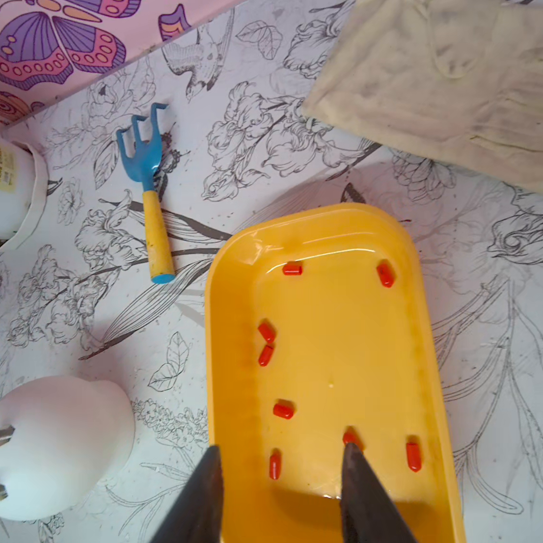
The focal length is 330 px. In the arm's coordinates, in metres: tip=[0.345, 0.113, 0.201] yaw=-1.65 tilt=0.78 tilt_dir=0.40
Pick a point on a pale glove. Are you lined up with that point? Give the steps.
Pale glove: at (492, 91)
Going straight down, the gripper lands at: (376, 394)
Gap right in the image ~ 0.102 m
Gap up in the image ~ 0.223 m
Image right, in the arm's axes = (cos(yaw), sin(yaw)) = (cos(-1.65), sin(-1.65)) = (-0.079, -0.997)
Image up, in the arm's axes = (-sin(yaw), cos(yaw)) = (0.997, -0.079)
Move = gap right * image right + gap up * image up = 0.102 * (-0.079, -0.997) + 0.223 * (0.997, -0.079) = (0.214, -0.119) m
New position = tip + move = (0.345, 0.113) + (0.214, -0.119) = (0.559, -0.006) m
Distance to move = sqrt(0.214**2 + (-0.119)**2) = 0.245 m
Lined up (within 0.02 m)? 0.245 >= 0.02, so no
